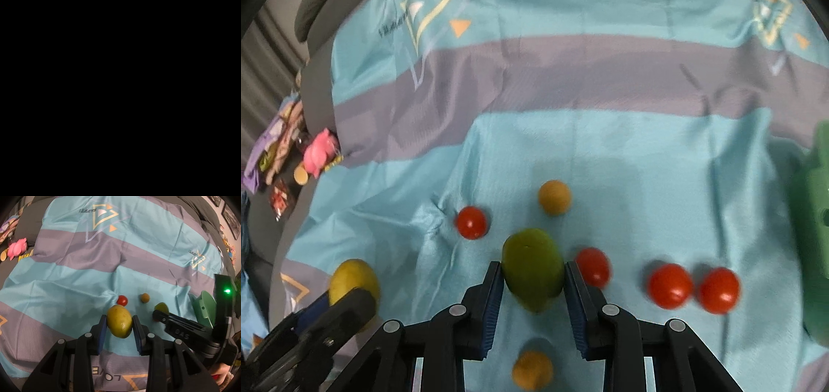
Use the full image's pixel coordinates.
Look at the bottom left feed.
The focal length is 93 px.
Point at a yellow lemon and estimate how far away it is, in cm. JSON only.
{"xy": [119, 323], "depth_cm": 10.1}
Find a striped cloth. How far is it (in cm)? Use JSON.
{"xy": [60, 286], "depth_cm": 18.4}
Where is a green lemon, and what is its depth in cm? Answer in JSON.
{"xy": [161, 307], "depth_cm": 18.0}
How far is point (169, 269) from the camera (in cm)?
38.4
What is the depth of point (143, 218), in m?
0.286
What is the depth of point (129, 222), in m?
0.304
